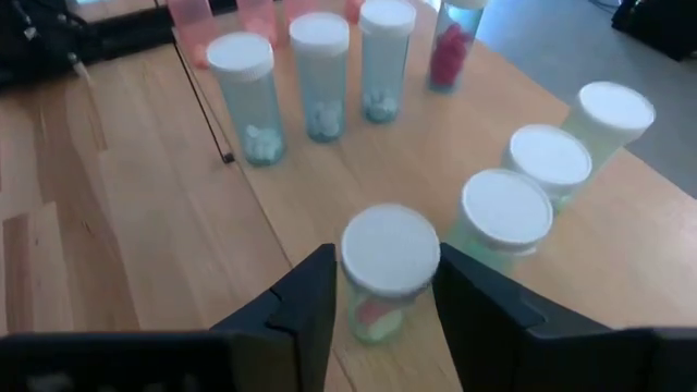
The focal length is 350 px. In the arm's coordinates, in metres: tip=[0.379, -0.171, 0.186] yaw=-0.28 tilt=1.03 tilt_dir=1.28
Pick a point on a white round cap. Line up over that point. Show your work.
White round cap: at (390, 272)
Where the gripper would land: (390, 255)
Error right in the image ≈ -0.002 m
Error up in the image ≈ -0.013 m
Image right, in the arm's axes = (cos(yaw), sin(yaw)) = (cos(-0.28), sin(-0.28)) = (0.961, -0.276)
Image up, in the arm's axes = (-sin(yaw), cos(yaw)) = (0.276, 0.961)
Move = error right × image right + error up × image up = -0.002 × (0.961, -0.276) + (-0.013) × (0.276, 0.961) = (-0.006, -0.012) m
Target = tip + move = (0.379, -0.171) + (-0.006, -0.012) = (0.373, -0.183) m
Distance to move = √((-0.006)² + (-0.012)²) = 0.013 m
Lined up already (within 0.02 m)? 0.013 < 0.02, so yes
